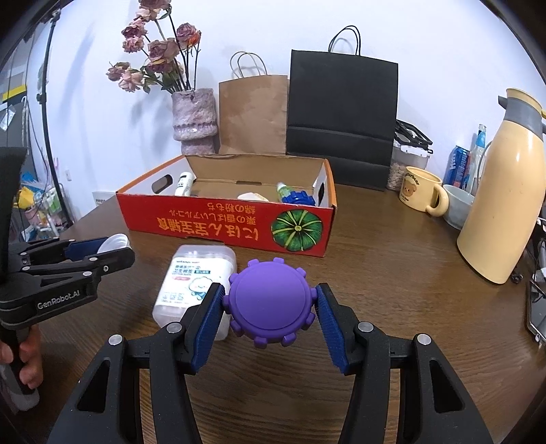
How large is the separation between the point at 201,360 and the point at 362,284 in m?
0.197

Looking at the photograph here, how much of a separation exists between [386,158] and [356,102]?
0.474 feet

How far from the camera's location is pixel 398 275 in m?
0.222

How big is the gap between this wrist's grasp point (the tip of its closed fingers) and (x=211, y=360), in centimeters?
8.6

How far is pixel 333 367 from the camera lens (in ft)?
0.455

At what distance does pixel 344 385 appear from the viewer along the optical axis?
0.124 m

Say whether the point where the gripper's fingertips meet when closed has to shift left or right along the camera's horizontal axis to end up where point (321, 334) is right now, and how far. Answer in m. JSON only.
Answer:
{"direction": "right", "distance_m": 0.045}

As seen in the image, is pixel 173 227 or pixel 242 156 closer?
pixel 173 227

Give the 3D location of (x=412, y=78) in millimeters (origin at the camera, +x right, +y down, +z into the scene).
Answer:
(392, -420, 355)

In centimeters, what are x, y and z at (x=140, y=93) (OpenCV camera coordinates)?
(-49.6, -53.3, 55.7)

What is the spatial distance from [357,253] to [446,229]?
24.8 cm

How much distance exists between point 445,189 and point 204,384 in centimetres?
49.8

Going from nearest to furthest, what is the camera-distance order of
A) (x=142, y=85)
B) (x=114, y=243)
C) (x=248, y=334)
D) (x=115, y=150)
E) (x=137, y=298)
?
(x=248, y=334), (x=114, y=243), (x=137, y=298), (x=142, y=85), (x=115, y=150)

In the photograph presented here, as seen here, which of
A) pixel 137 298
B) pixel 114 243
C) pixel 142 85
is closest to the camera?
pixel 114 243

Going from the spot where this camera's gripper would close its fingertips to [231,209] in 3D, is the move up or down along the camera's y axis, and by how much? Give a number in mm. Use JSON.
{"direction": "up", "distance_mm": 62}

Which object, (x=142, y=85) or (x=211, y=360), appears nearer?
(x=211, y=360)

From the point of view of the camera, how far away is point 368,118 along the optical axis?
14.86 inches

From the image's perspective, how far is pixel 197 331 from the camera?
0.073m

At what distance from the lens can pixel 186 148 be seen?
53.1 centimetres

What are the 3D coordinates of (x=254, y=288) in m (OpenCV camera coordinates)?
(-0.008, 0.030, 0.110)

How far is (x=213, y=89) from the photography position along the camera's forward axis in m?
0.475

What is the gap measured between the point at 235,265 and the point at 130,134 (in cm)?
84.5

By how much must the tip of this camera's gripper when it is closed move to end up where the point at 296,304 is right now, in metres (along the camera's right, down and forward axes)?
(0.013, 0.001, -0.024)

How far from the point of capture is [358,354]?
0.063m

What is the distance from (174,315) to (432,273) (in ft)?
1.001

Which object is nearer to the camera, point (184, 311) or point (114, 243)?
point (184, 311)

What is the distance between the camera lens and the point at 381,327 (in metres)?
0.166
